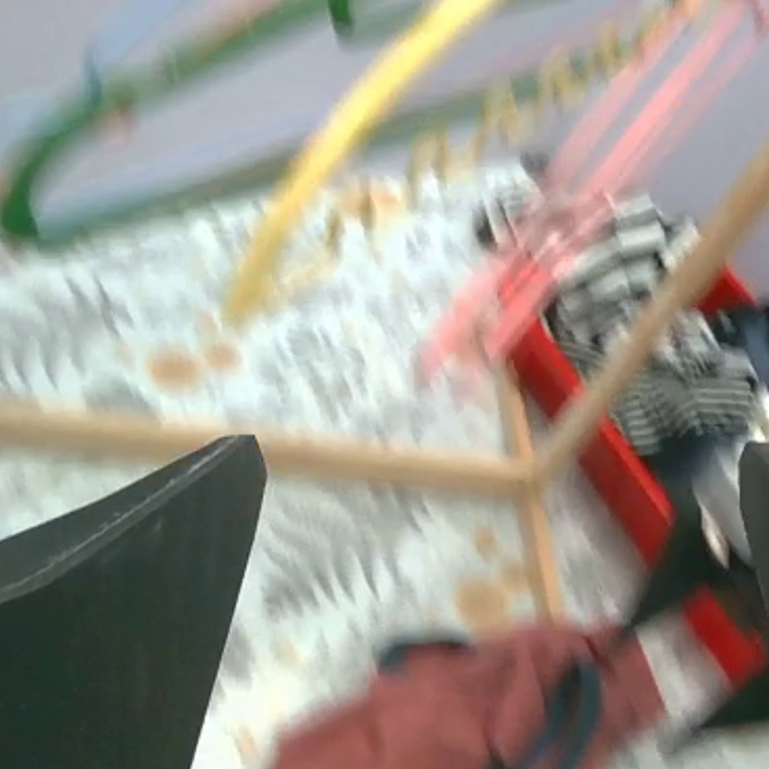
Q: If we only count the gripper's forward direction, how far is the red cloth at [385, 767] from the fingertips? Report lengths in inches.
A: Approx. 1.6 in
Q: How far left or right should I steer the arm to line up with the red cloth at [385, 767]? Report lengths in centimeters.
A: Left by 7.0 cm
